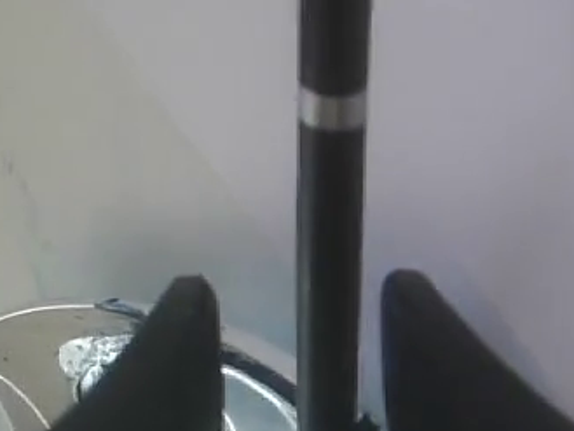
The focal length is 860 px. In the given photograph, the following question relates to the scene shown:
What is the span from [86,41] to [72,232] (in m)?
0.081

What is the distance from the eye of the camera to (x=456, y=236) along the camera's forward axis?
176 mm

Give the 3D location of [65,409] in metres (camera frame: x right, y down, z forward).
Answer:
(-0.084, 0.073, 0.338)

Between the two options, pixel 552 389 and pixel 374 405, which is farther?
pixel 374 405

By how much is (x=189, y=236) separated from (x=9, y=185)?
0.382ft

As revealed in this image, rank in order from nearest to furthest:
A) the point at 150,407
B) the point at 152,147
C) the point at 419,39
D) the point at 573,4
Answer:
the point at 150,407 → the point at 573,4 → the point at 419,39 → the point at 152,147

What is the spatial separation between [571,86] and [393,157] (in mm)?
45

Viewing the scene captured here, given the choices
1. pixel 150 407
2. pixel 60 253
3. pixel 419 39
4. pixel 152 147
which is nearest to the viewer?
pixel 150 407

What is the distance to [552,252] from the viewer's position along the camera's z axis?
16.0 centimetres

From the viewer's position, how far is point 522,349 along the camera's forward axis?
0.175m

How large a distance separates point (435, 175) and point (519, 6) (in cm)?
4.1

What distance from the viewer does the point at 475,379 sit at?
9.0 centimetres

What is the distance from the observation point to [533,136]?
0.153 m

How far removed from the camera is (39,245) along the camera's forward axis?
0.333 meters

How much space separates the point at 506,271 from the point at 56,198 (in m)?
0.187

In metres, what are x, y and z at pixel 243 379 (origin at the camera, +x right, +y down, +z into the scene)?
(-0.011, 0.041, 0.225)

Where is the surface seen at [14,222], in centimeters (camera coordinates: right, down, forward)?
(-10.8, 0.2, 34.3)

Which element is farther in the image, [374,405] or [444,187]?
[374,405]

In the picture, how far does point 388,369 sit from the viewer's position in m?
0.110

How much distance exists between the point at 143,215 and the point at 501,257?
0.129 meters

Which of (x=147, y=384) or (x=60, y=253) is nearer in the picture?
(x=147, y=384)

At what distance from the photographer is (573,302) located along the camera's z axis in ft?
0.531

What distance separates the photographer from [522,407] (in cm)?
8.5
